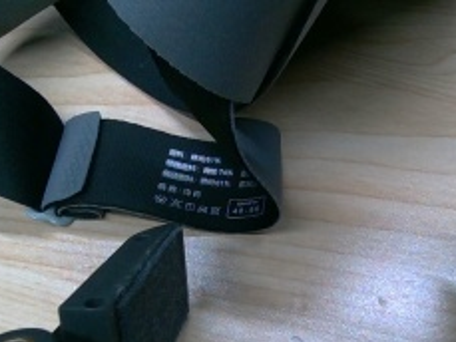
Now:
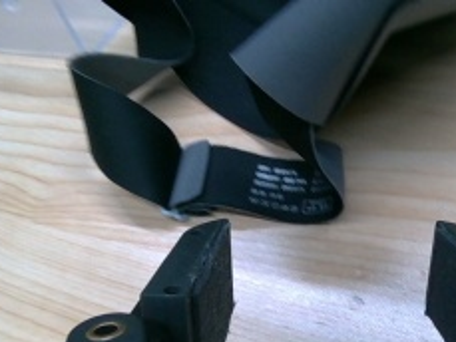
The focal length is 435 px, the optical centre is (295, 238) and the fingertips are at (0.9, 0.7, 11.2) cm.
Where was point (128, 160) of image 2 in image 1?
out of view
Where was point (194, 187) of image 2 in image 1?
[76, 180]
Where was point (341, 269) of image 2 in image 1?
[275, 297]
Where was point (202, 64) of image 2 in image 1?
[91, 6]
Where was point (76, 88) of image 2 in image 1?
out of view
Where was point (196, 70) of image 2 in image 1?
[84, 13]
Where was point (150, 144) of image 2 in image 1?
[10, 118]
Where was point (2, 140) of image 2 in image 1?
out of view
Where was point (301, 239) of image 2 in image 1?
[224, 254]
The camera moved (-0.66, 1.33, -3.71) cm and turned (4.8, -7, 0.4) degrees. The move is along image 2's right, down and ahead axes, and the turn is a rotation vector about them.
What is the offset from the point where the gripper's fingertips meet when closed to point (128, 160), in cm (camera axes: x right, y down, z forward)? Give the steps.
In image 1: out of view, so can't triangulate
Estimated depth ~ 15.5 cm
Right of the camera = (x - centre x) * depth / focal length = (128 - 295) * 15.5 / 435 = -6.0 cm
Down from the camera = (y - centre y) * depth / focal length = (160 - 238) * 15.5 / 435 = -2.8 cm
Offset = (right, down, depth) - fingertips = (-6.0, -2.8, 15.5) - (0.9, 0.7, 11.2) = (-6.9, -3.5, 4.3) cm
Would the fingertips close on that exact spot? no
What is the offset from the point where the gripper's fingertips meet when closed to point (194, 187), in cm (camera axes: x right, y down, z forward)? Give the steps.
In image 1: (76, 180)
Lens distortion: small
With the camera's turn undone = (76, 180) rotated by (-4.8, 7, -0.4) degrees = (140, 220)
Shift in x = 140 - 194 = -54 px
Pixels from centre = 140 - 295 = -155 px
Depth = (focal length * move right - pixels from centre * move ahead) / shift = (435 * (-0.66) - (-155) * (-3.71)) / (-54) = (-287.1 - 575.05) / (-54) = -862.15 / (-54) = 16.0 cm
Right of the camera = (x - centre x) * depth / focal length = (194 - 295) * 16.0 / 435 = -3.7 cm
Down from the camera = (y - centre y) * depth / focal length = (187 - 238) * 16.0 / 435 = -1.9 cm
Offset = (right, down, depth) - fingertips = (-3.7, -1.9, 16.0) - (0.9, 0.7, 11.2) = (-4.6, -2.6, 4.8) cm
Would the fingertips close on that exact spot? no
